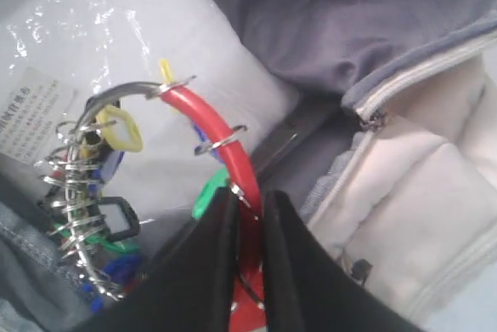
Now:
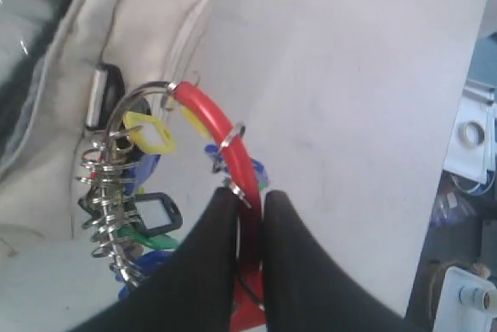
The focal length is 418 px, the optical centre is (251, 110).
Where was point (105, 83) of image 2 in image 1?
hidden
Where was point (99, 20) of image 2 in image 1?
[370, 196]
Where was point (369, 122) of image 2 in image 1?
out of view
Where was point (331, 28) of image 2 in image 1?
out of view
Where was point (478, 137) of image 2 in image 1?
out of view
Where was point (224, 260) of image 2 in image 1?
on the gripper
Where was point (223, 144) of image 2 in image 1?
moved
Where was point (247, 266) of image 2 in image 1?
on the gripper
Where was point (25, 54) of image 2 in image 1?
hidden
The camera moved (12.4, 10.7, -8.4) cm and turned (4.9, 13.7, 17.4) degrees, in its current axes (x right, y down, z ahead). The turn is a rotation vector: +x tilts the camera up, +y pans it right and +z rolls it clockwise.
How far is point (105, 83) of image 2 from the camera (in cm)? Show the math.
Match in image 1: hidden, so can't triangulate
Estimated depth ≈ 28.7 cm
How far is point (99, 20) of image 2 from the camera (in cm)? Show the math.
Match in image 1: (370, 196)
Lens distortion: small
Corrected for the turn = (370, 196) rotated by (-4.9, -13.7, -17.4) degrees = (294, 205)
Shift in x = 294 - 99 = 195 px
Pixels from centre = 294 - 251 = 43 px
Depth = (focal length * move right - pixels from centre * move ahead) / shift = (418 * 12.4 - 43 * (-8.4)) / 195 = (5183.2 - (-361.2)) / 195 = 5544.4 / 195 = 28.4 cm
